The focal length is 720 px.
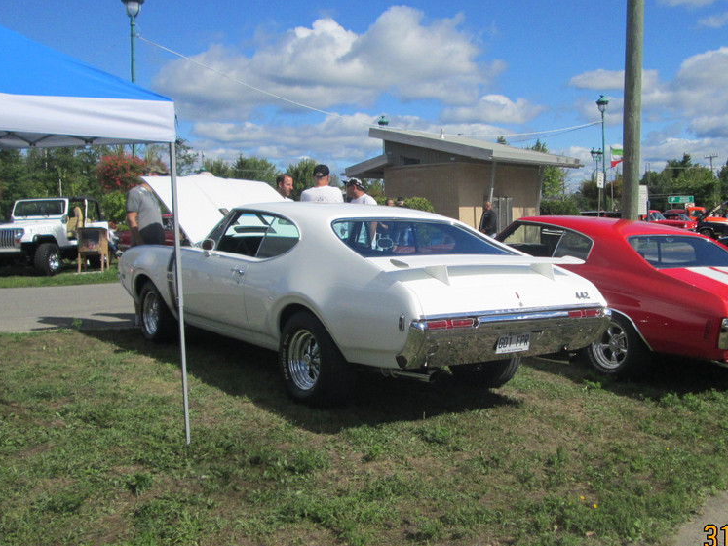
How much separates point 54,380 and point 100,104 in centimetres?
270

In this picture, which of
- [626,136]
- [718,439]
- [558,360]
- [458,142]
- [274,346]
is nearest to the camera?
[718,439]

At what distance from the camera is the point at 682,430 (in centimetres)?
506

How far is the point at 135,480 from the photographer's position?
405 centimetres

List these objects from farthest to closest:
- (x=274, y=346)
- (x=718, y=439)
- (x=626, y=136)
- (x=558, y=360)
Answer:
(x=626, y=136), (x=558, y=360), (x=274, y=346), (x=718, y=439)

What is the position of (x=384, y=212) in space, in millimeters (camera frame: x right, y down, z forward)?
(174, -511, 6045)

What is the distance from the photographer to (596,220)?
289 inches

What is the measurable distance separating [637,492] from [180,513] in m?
2.45

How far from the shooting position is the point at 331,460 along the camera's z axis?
4.44 meters

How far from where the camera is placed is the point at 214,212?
29.8 feet

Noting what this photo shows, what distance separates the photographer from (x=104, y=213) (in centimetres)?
2959

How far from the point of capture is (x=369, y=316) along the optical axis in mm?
4818

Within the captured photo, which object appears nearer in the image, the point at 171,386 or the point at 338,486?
the point at 338,486

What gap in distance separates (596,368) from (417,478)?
10.5ft

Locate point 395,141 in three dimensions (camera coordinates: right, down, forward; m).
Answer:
(1.04, -4.33, 23.81)

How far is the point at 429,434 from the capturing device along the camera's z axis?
4.88 meters

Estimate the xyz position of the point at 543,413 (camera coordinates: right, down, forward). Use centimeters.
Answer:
(136, 107, 544)

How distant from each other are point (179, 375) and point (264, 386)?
2.87 feet

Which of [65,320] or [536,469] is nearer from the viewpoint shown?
[536,469]

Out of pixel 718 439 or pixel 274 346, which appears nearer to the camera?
pixel 718 439

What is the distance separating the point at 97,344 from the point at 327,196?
2.99 metres

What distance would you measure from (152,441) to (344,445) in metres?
1.21

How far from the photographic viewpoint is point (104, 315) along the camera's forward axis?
10.5m
